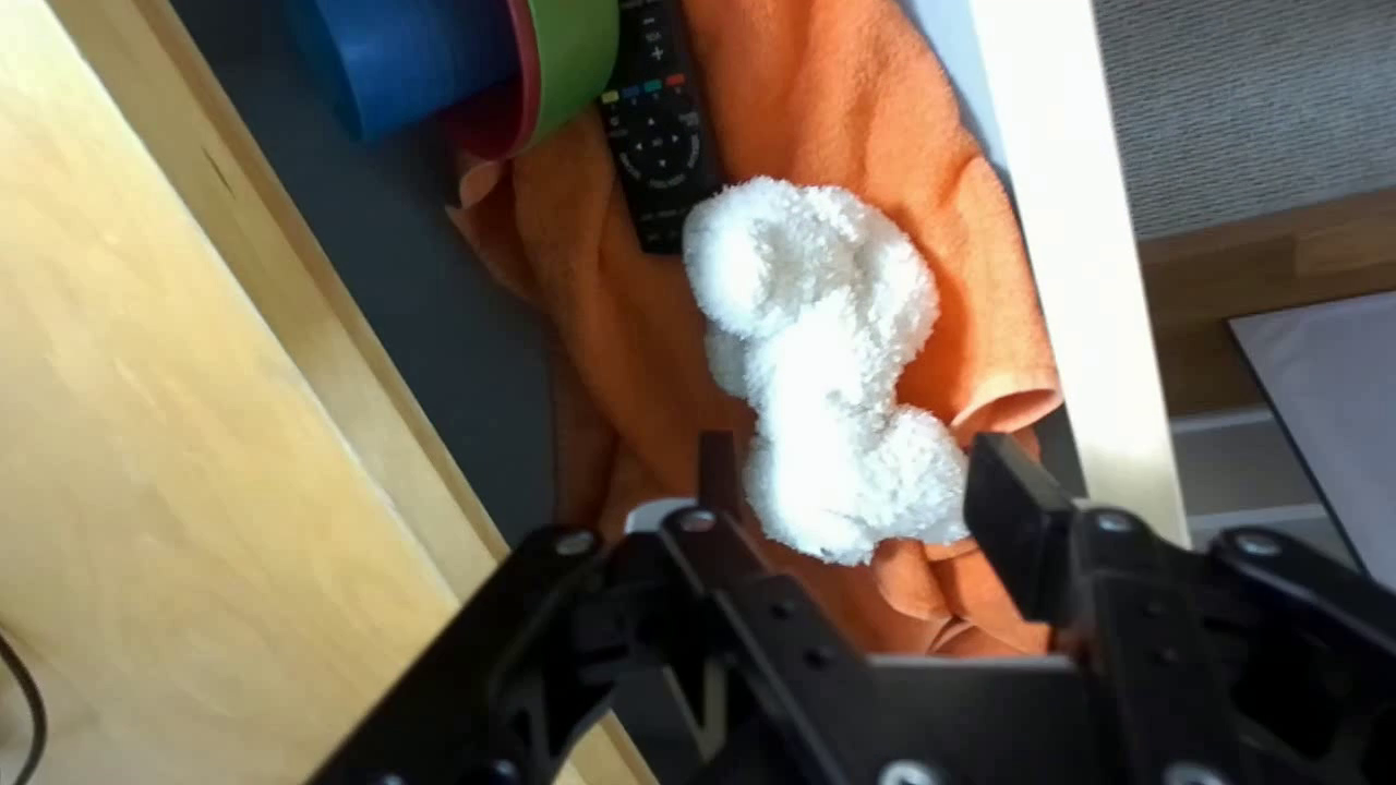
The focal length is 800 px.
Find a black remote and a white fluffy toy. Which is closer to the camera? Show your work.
Black remote: at (660, 142), depth ≈ 35.8 cm
White fluffy toy: at (818, 361), depth ≈ 32.5 cm
Comparison: 32.5 < 35.8
Closer to the camera: white fluffy toy
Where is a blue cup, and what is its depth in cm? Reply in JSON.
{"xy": [419, 55], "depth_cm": 29.9}
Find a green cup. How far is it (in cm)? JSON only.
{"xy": [573, 67], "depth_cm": 30.8}
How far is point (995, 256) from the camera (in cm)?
33.1
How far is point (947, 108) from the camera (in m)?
0.339
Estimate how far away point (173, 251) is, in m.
0.216
